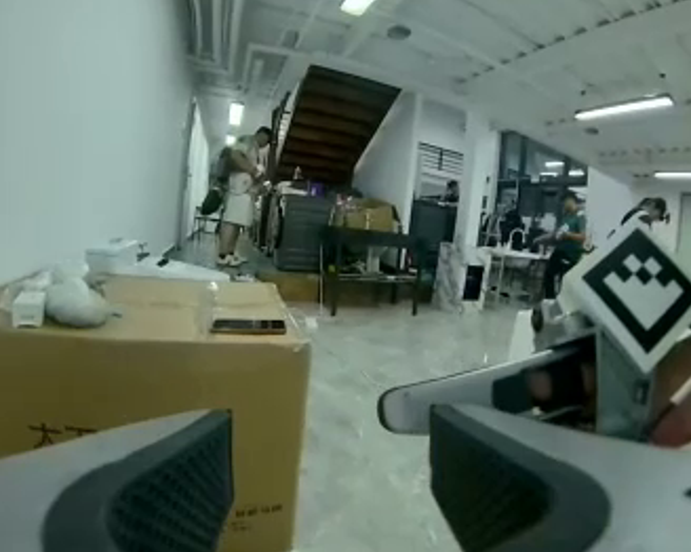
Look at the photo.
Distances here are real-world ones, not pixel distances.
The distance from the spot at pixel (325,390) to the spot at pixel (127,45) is 2.1 m.
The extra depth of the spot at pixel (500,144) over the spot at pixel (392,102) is 0.8 m.
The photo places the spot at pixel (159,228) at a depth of 2.7 m.
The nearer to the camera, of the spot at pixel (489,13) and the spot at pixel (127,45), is the spot at pixel (127,45).
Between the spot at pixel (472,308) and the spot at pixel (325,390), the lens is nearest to the spot at pixel (325,390).
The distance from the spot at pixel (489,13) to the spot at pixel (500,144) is 2.8 m.
